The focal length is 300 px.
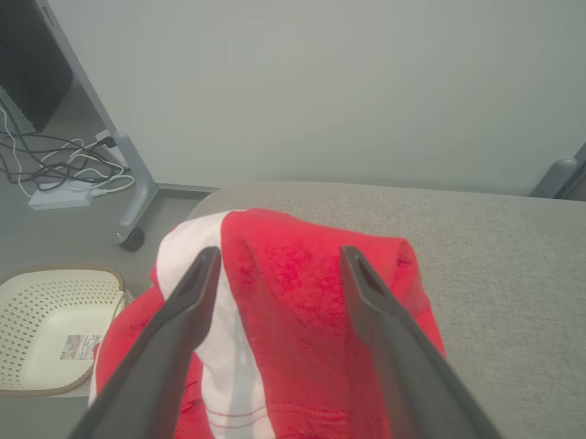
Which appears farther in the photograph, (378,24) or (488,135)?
(488,135)

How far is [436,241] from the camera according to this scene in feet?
1.039

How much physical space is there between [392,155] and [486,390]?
48.5 cm

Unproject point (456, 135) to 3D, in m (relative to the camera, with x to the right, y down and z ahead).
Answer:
(0.307, -0.159, 0.564)

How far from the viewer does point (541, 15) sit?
393 mm

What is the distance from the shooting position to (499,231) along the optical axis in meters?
0.325

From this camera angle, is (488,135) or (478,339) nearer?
(478,339)

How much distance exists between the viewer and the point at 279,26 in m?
0.461

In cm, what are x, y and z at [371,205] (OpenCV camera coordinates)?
(9.1, -1.7, 35.5)

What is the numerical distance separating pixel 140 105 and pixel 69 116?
0.902 metres

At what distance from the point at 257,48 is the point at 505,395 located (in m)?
0.544

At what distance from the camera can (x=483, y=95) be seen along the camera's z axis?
0.497m

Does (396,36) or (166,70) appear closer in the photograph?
(396,36)

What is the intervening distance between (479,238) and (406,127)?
320mm

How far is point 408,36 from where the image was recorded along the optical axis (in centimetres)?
44.7

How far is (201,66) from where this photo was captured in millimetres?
534

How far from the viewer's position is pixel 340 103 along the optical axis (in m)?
0.553
